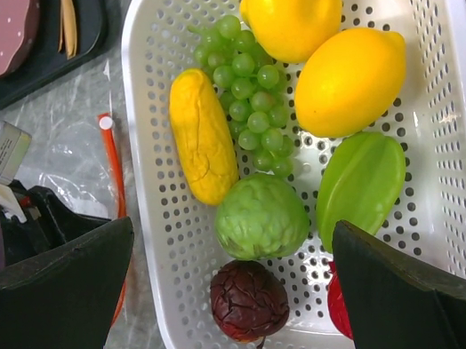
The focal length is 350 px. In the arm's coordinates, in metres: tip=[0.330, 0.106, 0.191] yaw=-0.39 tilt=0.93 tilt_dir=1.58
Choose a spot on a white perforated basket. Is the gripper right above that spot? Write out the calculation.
White perforated basket: pixel (442, 221)
Going straight down, the gripper lands at: (316, 201)
Gap right in the picture ≈ 0.085 m
Gap up in the picture ≈ -0.015 m
Picture right, in the arm's axes = (cos(yaw), sin(yaw)) = (cos(-0.39), sin(-0.39)) = (0.925, -0.380)
Picture up, in the arm's axes = (-sin(yaw), cos(yaw)) = (0.380, 0.925)
Move = gap right × picture right + gap up × picture up = 0.085 × (0.925, -0.380) + (-0.015) × (0.380, 0.925) = (0.073, -0.046) m
New position = tip + move = (0.330, 0.106) + (0.073, -0.046) = (0.403, 0.060) m
Distance to move = √(0.073² + (-0.046)²) = 0.086 m
Lined up (within 0.02 m)? 0.086 ≥ 0.02, so no
